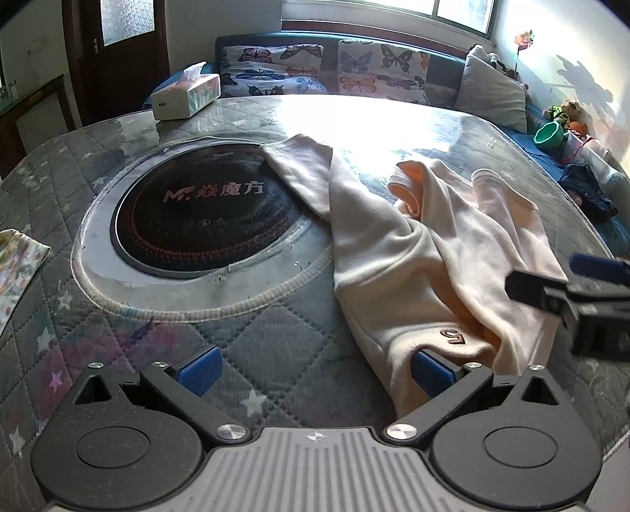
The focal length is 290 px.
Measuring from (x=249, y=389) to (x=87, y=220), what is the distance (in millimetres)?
273

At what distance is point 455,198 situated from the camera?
25.5 centimetres

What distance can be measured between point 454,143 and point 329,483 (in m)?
0.517

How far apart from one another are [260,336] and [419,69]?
6.480ft

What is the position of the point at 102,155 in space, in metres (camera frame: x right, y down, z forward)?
(-0.344, -0.195, 0.349)

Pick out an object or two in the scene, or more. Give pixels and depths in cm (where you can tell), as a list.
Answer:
- floral cloth (15, 271)
- tissue box (184, 93): 38.1 cm
- green bowl (549, 134): 131.8 cm
- round black cooktop (204, 221): 26.3 cm
- cream garment (425, 252): 19.4 cm

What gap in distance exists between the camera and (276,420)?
0.157m

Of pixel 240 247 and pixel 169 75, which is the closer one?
pixel 240 247

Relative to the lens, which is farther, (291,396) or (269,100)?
(269,100)

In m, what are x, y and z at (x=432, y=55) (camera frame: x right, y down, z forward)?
(0.751, -1.449, 1.409)

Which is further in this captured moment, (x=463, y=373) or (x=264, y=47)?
(x=264, y=47)

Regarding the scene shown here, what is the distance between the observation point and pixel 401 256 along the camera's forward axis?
19.6 cm

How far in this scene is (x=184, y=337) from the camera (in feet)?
0.606

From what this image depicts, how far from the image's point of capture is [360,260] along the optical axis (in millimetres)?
214

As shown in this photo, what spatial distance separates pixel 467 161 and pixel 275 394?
42.0cm

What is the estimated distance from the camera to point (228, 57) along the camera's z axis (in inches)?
50.90

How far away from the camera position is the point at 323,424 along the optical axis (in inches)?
6.20

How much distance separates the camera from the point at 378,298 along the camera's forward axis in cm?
18.9
